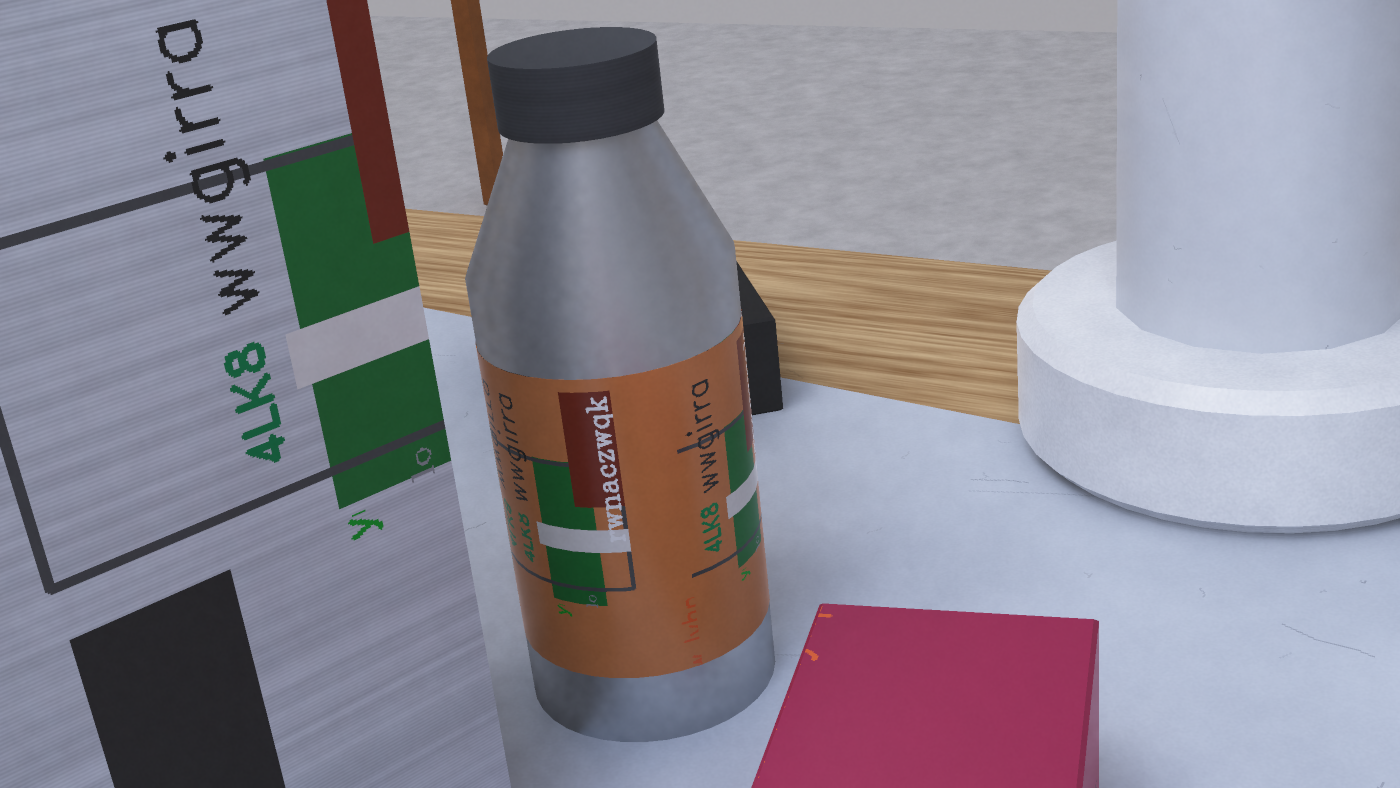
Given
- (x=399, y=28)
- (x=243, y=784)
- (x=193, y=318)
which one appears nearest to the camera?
(x=193, y=318)

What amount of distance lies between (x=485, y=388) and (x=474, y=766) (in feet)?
0.233

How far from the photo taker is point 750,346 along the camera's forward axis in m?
0.442

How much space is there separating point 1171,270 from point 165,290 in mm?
239

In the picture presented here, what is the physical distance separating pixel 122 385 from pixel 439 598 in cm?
6.5

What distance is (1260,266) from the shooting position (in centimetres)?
36.4

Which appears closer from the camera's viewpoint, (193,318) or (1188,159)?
(193,318)

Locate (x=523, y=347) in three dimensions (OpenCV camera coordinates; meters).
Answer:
(-0.031, -0.008, 0.291)

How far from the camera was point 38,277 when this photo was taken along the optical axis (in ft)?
0.680

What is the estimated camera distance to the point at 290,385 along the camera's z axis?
23.5 cm

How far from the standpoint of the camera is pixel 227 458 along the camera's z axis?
231mm

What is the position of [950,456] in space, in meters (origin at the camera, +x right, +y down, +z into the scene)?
(0.063, 0.016, 0.418)

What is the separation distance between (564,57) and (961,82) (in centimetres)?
424.3

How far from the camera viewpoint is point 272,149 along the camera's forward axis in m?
0.224

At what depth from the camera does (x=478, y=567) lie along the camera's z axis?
0.391 m

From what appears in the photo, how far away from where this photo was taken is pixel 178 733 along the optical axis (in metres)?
0.237

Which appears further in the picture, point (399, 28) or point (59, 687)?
point (399, 28)
